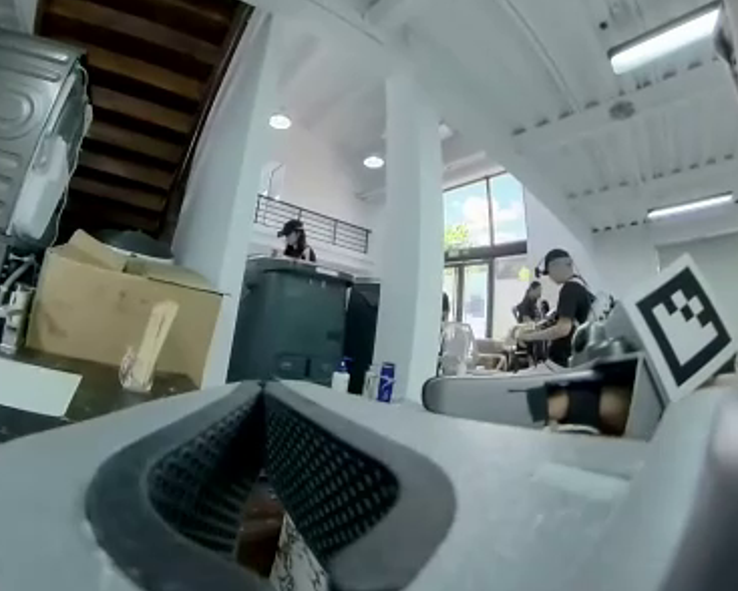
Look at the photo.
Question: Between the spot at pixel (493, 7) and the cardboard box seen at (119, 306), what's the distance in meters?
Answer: 2.48 m

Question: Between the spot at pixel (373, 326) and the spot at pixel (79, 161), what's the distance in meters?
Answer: 2.44 m

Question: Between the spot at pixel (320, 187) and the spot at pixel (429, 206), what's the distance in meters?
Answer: 4.15 m

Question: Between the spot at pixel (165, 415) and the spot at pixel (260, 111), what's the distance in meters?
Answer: 1.44 m

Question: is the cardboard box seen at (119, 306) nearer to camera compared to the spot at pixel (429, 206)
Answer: yes

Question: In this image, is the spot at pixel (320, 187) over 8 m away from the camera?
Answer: no

